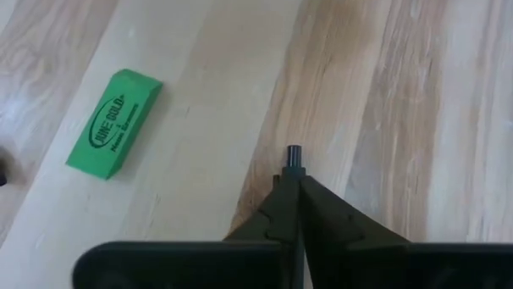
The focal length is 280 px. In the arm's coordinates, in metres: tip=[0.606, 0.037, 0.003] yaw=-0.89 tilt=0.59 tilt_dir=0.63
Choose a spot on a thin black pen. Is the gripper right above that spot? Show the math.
Thin black pen: pixel (294, 156)
Going straight down, the gripper lands at: (295, 186)
Offset right in the image: about -0.001 m
Offset up in the image: about 0.013 m
Image right, in the arm's axes = (cos(yaw), sin(yaw)) = (cos(-0.89), sin(-0.89)) = (0.629, -0.777)
Image up, in the arm's axes = (-sin(yaw), cos(yaw)) = (0.777, 0.629)
Move = offset right * image right + offset up * image up = -0.001 * (0.629, -0.777) + 0.013 * (0.777, 0.629) = (0.009, 0.009) m
New position = tip + move = (0.606, 0.037) + (0.009, 0.009) = (0.615, 0.046) m
Length of the move = sqrt(0.009^2 + 0.009^2) = 0.013 m
Lined up (within 0.02 m)? 0.013 < 0.02, so yes
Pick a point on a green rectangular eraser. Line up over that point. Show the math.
Green rectangular eraser: pixel (114, 121)
Going straight down, the gripper lands at: (295, 186)
Offset right in the image: about -0.079 m
Offset up in the image: about 0.027 m
Image right, in the arm's axes = (cos(yaw), sin(yaw)) = (cos(-0.89), sin(-0.89)) = (0.629, -0.777)
Image up, in the arm's axes = (-sin(yaw), cos(yaw)) = (0.777, 0.629)
Move = offset right * image right + offset up * image up = -0.079 * (0.629, -0.777) + 0.027 * (0.777, 0.629) = (-0.029, 0.078) m
New position = tip + move = (0.606, 0.037) + (-0.029, 0.078) = (0.577, 0.115) m
Length of the move = sqrt((-0.029)^2 + 0.078^2) = 0.083 m
Lined up before moving (within 0.02 m)? 0.083 >= 0.02, so no
